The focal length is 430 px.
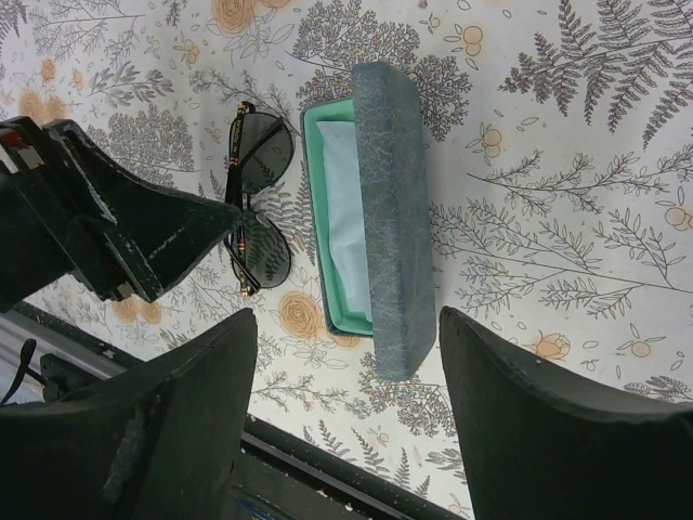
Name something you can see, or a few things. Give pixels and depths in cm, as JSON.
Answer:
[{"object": "open slate-blue case", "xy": [395, 217], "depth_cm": 20.3}]

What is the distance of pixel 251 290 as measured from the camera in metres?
0.35

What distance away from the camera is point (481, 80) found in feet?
0.82

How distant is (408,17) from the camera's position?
0.848 ft

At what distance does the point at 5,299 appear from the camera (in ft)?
0.68

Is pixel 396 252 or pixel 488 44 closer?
pixel 396 252

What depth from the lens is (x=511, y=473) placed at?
0.271 ft

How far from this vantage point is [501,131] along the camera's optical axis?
25.0 centimetres

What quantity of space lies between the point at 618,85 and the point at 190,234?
0.25 m

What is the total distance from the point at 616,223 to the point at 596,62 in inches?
3.44

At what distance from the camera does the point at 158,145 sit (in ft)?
1.21

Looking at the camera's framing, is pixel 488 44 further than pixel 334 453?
No

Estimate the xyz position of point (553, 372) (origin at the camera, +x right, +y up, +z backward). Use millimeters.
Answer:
(42, -22, -87)

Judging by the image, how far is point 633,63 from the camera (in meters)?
0.22

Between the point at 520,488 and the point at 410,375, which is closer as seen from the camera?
the point at 520,488

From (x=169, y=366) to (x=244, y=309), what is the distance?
5.4cm

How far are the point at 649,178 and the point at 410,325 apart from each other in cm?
15.0

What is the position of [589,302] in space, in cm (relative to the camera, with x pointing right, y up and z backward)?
(14.1, -2.3, -24.9)
